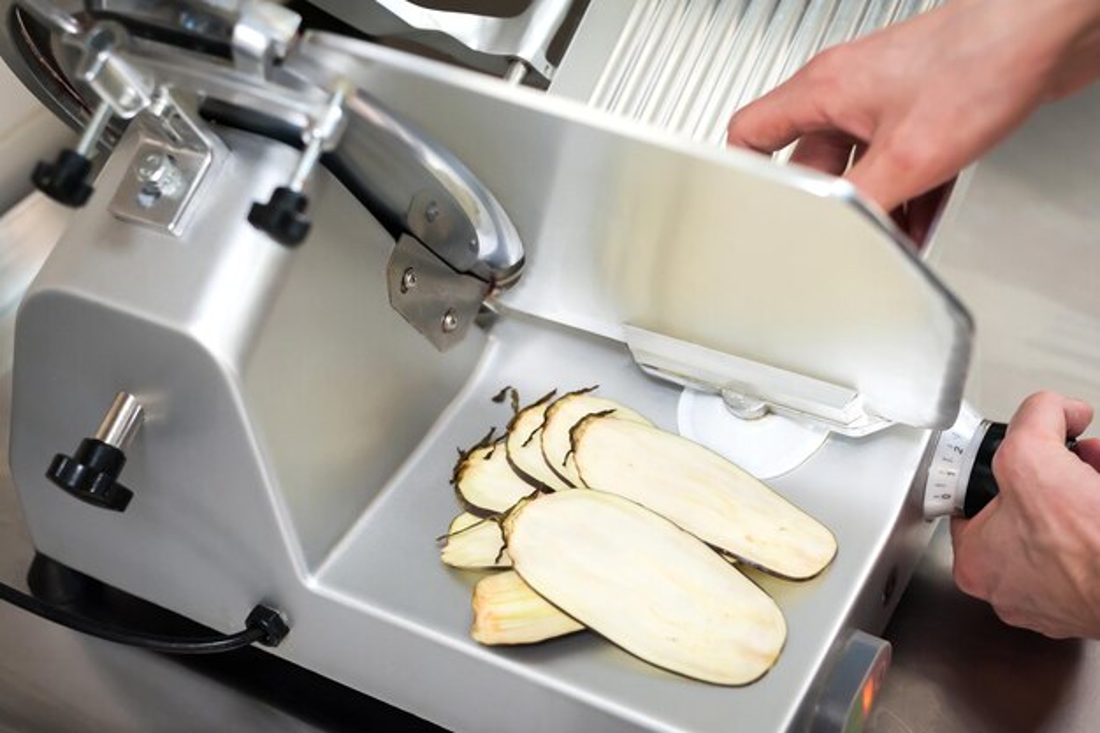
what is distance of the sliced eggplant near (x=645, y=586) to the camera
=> 104.2 centimetres
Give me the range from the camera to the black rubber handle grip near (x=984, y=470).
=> 110.1 centimetres
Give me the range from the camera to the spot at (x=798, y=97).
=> 107.7 centimetres
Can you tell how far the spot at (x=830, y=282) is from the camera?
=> 99.0 centimetres
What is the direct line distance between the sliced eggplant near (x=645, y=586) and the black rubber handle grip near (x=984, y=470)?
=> 20.2 centimetres
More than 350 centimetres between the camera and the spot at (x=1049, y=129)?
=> No
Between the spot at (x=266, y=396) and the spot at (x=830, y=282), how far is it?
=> 28.4 centimetres
